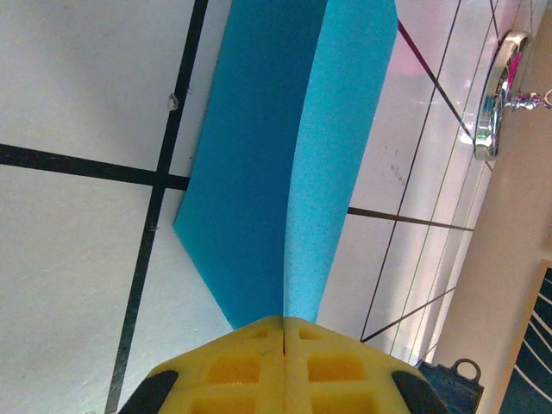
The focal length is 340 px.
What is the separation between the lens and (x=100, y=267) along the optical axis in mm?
88

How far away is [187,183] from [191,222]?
0.038 feet

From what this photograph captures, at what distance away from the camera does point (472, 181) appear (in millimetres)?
444

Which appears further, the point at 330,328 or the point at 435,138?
the point at 435,138

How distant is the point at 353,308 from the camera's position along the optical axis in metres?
0.23

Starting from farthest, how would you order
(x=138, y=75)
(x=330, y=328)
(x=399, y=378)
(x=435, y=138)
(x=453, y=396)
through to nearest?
(x=453, y=396) → (x=435, y=138) → (x=330, y=328) → (x=138, y=75) → (x=399, y=378)

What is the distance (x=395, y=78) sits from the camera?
0.621ft

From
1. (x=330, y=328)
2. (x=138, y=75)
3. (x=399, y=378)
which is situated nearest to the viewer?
(x=399, y=378)

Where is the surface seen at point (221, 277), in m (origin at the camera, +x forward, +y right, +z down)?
(0.099, -0.015, 0.020)

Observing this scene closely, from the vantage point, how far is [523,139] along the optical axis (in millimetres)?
577

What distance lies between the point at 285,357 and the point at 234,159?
2.09 inches

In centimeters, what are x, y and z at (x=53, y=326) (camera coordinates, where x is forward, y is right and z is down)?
(8.2, -5.4, 2.9)

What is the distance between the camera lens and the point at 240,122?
9.5 cm

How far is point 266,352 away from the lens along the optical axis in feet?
0.23

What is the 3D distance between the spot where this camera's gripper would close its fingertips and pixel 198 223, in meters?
0.04

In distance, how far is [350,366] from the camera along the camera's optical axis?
0.227 feet

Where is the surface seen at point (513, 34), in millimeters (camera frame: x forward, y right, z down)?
(367, 259, -190)

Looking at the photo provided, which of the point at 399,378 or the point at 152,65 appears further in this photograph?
the point at 152,65

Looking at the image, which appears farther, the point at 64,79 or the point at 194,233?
the point at 194,233

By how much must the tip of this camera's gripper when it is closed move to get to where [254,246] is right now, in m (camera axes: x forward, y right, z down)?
(0.001, -0.007, -0.024)

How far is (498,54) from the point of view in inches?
14.11

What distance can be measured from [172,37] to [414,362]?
50.6 cm

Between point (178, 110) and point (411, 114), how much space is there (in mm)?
176

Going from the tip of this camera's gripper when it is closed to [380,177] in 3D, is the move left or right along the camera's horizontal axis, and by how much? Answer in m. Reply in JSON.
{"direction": "right", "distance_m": 0.064}

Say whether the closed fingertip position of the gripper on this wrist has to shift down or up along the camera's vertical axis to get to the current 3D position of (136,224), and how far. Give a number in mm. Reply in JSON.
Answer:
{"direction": "up", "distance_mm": 30}
